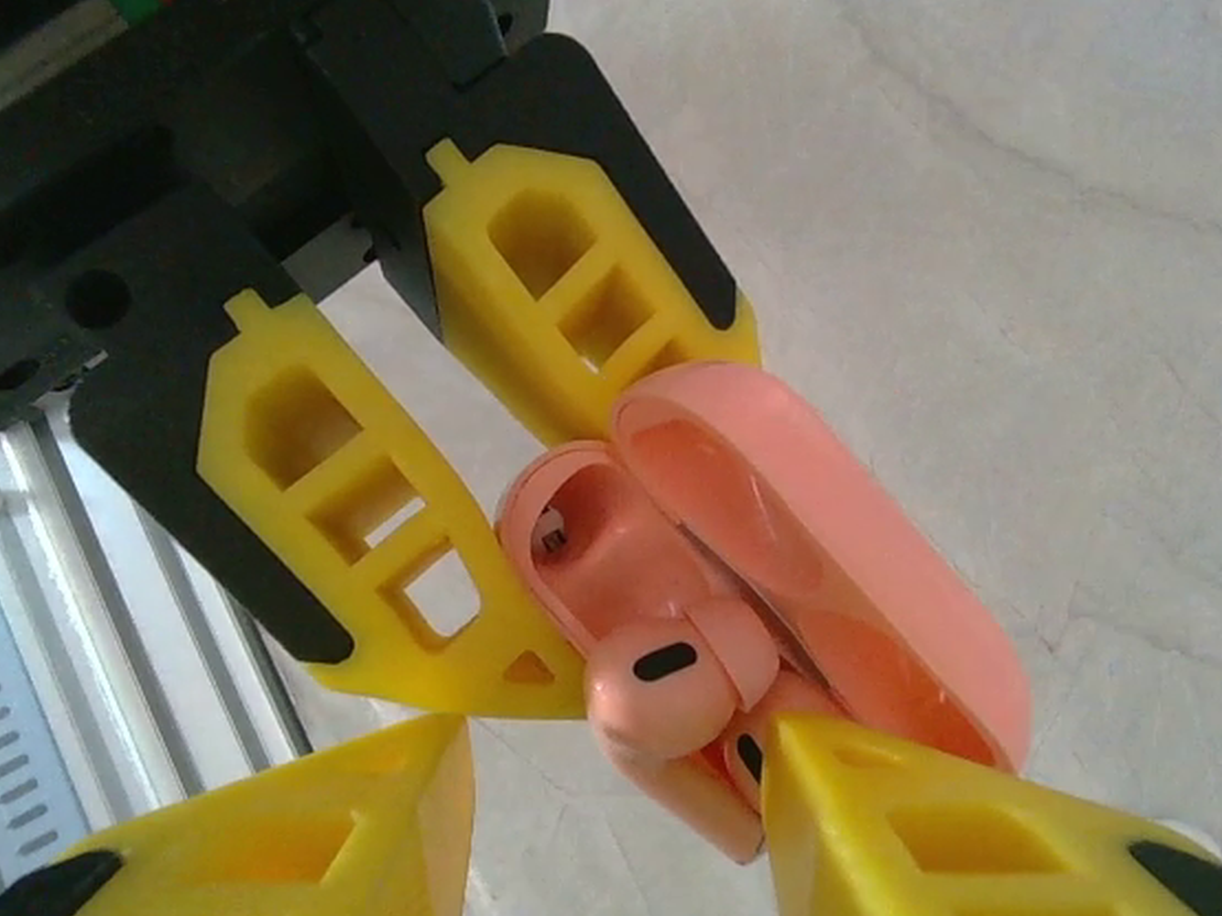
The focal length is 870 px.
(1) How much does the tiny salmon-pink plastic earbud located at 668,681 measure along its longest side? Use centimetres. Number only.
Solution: 2.2
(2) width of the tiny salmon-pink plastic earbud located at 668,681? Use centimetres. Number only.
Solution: 1.4
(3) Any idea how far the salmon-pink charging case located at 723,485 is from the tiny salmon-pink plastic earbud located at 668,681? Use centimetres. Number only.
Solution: 2.2
